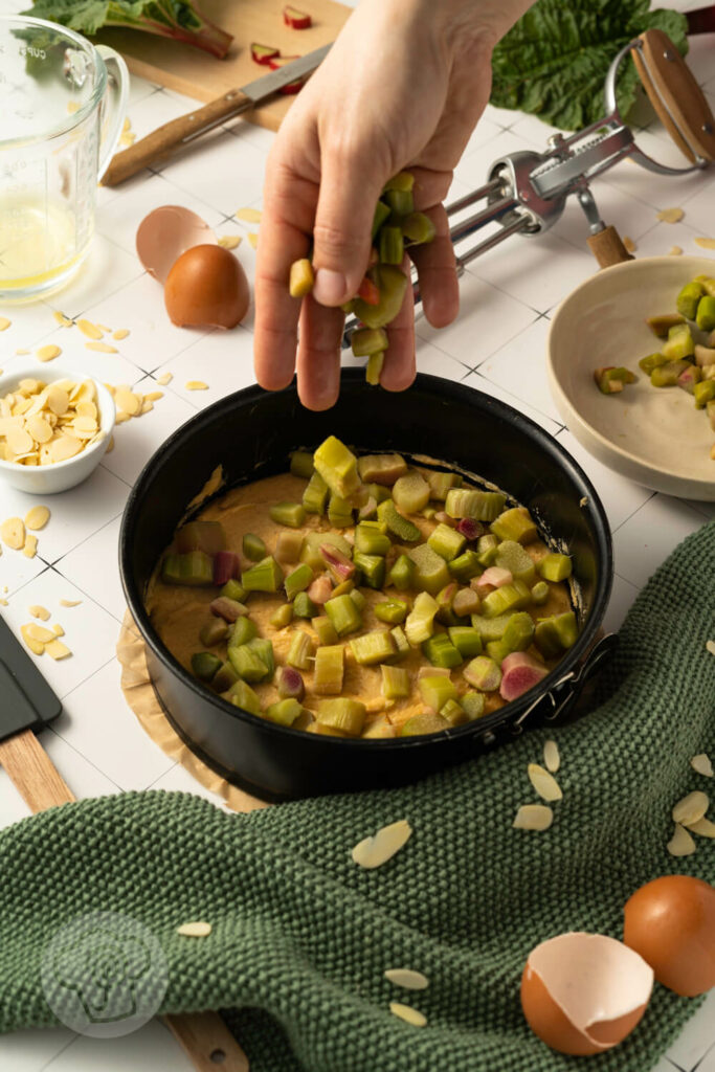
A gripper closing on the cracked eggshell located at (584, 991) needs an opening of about 0.044 m.
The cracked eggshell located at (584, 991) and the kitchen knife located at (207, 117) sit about 0.528 m from each other.
